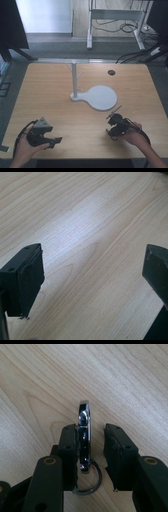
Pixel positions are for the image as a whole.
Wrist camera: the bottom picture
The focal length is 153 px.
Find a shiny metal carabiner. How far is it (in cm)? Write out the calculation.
Location: (85, 436)
Edge pixels: (84, 401), (84, 473)
Apparent size = 473 - 401 = 72 px
True size: about 4.0 cm
Distance = focal length * true size / apparent size = 153 * 4.0 / 72 = 8.5 cm
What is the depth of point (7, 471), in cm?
11.8
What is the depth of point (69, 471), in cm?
7.4
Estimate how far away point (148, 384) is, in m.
0.108
